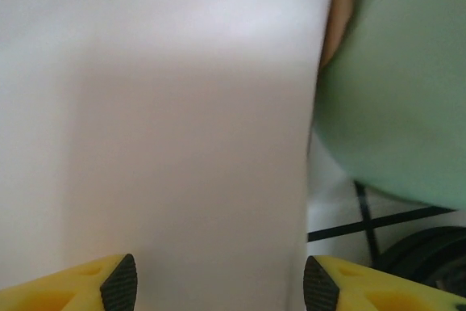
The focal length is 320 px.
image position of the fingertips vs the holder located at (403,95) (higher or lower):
lower
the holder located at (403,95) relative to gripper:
right 40 millimeters, up 53 millimeters and back 1 millimeter
